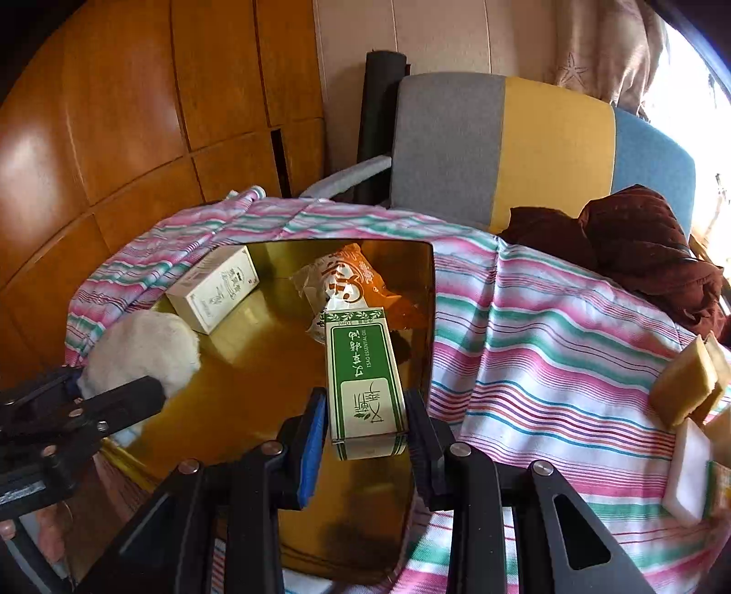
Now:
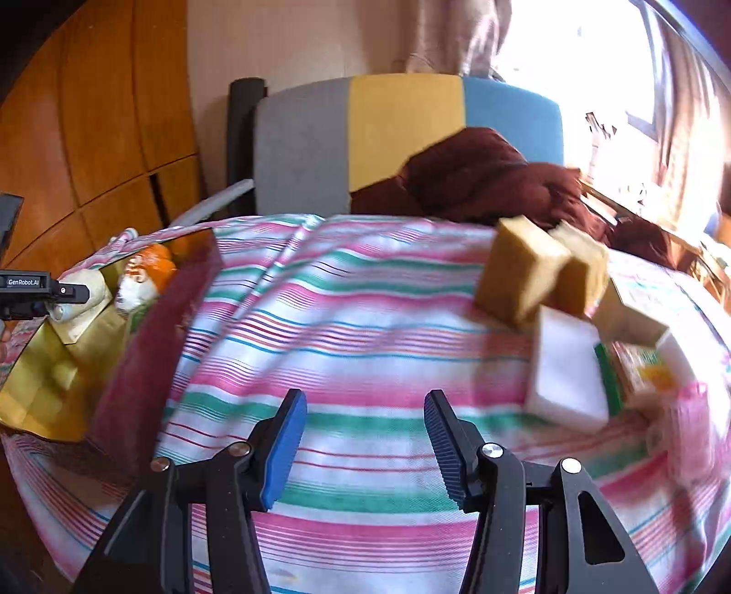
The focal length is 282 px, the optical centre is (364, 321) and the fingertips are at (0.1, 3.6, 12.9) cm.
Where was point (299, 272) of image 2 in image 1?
[533, 334]
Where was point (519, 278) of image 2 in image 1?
[688, 397]
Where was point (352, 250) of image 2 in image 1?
[565, 313]
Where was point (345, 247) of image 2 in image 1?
[559, 308]
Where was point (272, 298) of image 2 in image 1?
[518, 366]
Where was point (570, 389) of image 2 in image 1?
[690, 495]
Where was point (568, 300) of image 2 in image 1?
[700, 411]
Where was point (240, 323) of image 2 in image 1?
[496, 396]
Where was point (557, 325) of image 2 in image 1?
[694, 438]
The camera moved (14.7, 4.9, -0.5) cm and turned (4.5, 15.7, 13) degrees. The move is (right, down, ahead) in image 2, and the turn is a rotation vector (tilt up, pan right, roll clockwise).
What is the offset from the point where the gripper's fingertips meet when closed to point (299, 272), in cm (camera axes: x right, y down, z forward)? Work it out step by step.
Match in image 1: (533, 334)
Lens distortion: too large to triangulate
Depth by eye ≈ 25.2 cm
Right of the camera ≈ -5.9 cm
Down from the camera ≈ -4.5 cm
Offset = (right, down, depth) - fingertips = (-5.9, -4.5, 25.2) - (0.1, 3.6, 12.9) = (-6.0, -8.1, 12.3) cm
Would the fingertips close on that exact spot? no
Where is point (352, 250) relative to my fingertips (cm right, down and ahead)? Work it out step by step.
Match in image 1: (565, 313)
Lens distortion: too large to triangulate
Depth by eye ≈ 29.4 cm
Right of the camera = (x - centre x) * depth / focal length = (352 - 364) * 29.4 / 282 = -1.3 cm
Down from the camera = (y - centre y) * depth / focal length = (250 - 321) * 29.4 / 282 = -7.4 cm
Offset = (right, down, depth) - fingertips = (-1.3, -7.4, 29.4) - (0.1, 3.6, 12.9) = (-1.4, -11.0, 16.5) cm
Would the fingertips close on that exact spot? no
